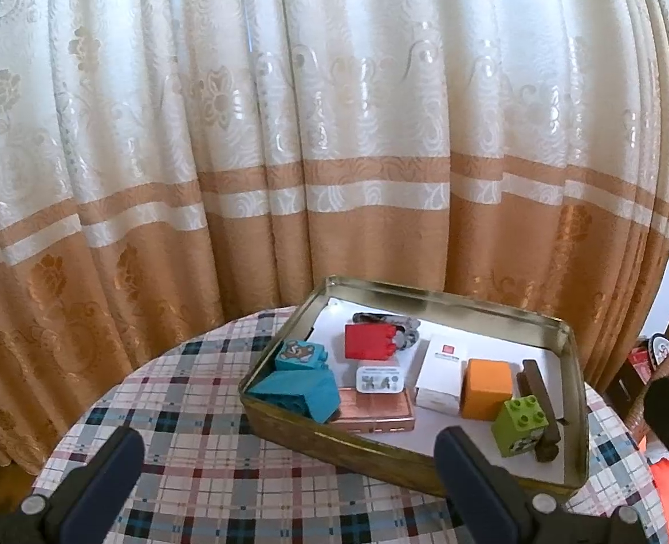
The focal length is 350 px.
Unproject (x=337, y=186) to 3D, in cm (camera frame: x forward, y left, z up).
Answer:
(42.1, -0.5, 10.5)

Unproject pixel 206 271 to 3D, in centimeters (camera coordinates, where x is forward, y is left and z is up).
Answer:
(46.3, 17.6, 0.4)

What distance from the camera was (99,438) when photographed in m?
0.247

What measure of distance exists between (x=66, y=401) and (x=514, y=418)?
0.841 m

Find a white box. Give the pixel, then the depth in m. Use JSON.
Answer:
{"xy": [441, 374], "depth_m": 0.291}

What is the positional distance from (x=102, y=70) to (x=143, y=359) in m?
0.462

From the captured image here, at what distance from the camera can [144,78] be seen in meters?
0.403

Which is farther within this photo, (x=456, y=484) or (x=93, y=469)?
(x=456, y=484)

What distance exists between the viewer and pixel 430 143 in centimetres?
38.6

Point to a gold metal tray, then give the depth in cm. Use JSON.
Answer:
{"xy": [344, 449], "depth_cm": 23.1}

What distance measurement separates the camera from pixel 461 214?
0.485 m

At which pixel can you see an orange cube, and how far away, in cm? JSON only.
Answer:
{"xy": [487, 388], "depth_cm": 25.8}

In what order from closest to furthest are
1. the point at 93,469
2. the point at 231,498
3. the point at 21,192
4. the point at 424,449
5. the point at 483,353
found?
the point at 93,469, the point at 231,498, the point at 424,449, the point at 483,353, the point at 21,192

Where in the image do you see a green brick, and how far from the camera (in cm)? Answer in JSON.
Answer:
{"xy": [522, 425], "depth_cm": 22.0}

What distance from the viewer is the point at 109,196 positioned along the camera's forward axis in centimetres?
40.2

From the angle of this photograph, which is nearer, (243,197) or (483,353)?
(483,353)

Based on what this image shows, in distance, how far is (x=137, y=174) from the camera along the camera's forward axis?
460 mm

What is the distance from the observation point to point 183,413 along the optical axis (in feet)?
0.956

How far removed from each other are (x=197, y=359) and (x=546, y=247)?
1.928 feet

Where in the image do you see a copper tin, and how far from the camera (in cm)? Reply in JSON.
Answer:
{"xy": [373, 417], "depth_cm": 26.5}

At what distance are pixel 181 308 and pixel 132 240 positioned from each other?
151 mm

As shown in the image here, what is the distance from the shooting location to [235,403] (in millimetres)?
309

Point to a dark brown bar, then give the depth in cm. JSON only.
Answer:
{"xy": [542, 402], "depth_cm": 25.2}
